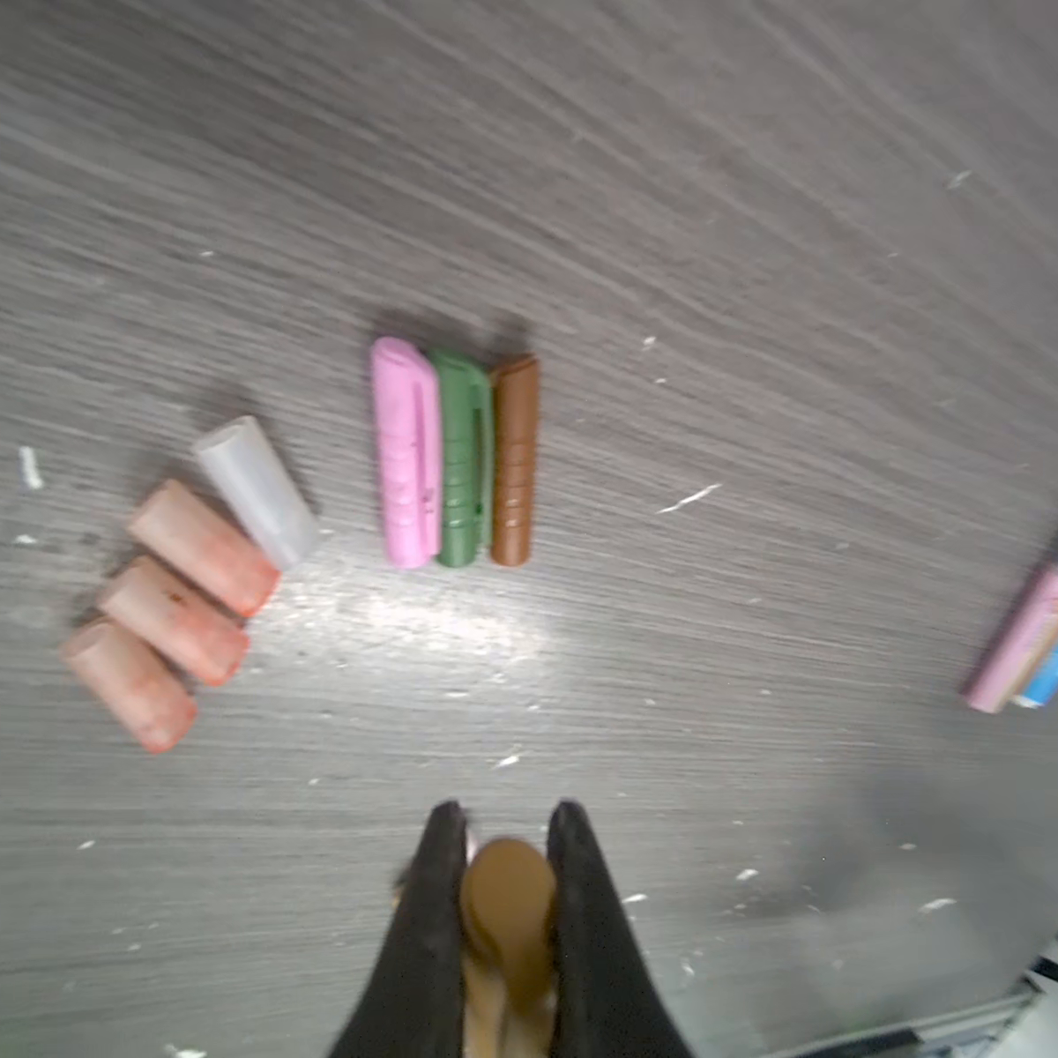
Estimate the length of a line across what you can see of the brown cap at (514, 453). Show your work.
Actual span: about 5.8 cm
Edge pixels: (514, 356), (514, 567)
Span in the image = 567 - 356 = 211 px
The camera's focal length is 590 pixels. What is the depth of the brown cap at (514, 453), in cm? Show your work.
Depth = focal length * actual span / span in the image = 590 * 5.8 / 211 = 16.2 cm
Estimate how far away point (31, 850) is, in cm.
18.1
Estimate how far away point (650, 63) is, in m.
0.145
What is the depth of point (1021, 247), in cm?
20.5
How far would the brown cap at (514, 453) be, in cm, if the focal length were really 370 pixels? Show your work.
Depth = focal length * actual span / span in the image = 370 * 5.8 / 211 = 10.2 cm
